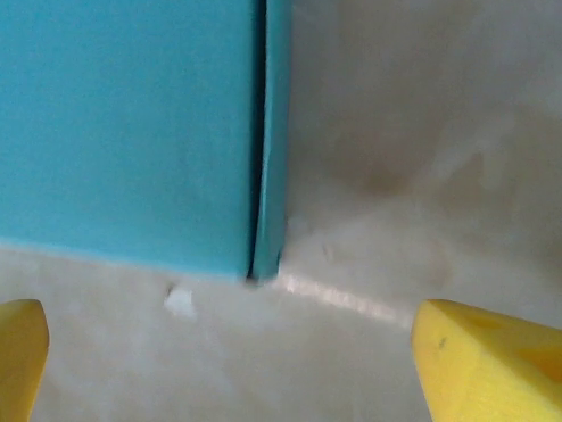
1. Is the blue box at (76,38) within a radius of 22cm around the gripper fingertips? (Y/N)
Y.
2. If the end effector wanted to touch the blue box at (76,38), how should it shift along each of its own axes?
Left by 5.2cm, up by 4.2cm, forward by 8.5cm.
